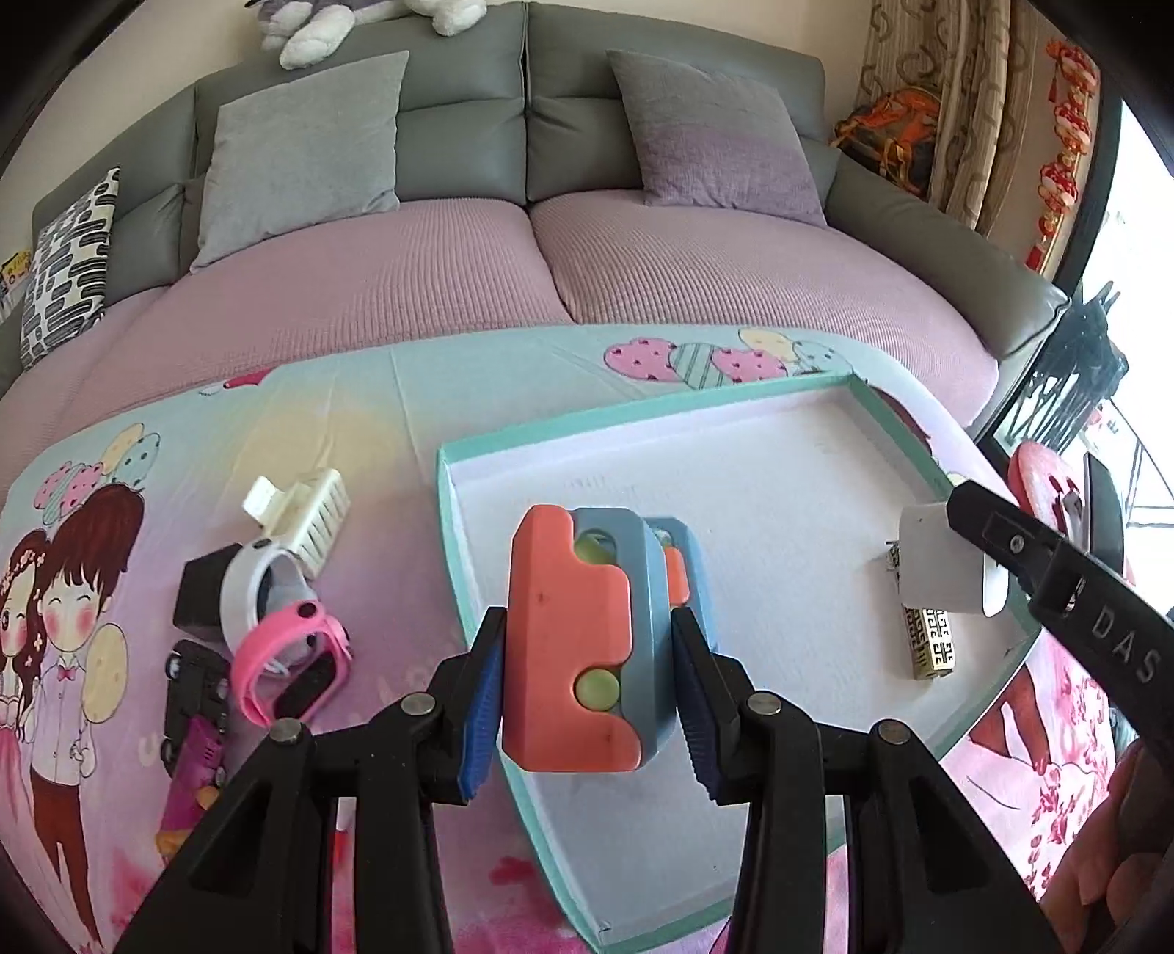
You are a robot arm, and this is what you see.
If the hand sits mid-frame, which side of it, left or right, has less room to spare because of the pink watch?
left
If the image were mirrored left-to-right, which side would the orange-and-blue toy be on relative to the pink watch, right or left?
left
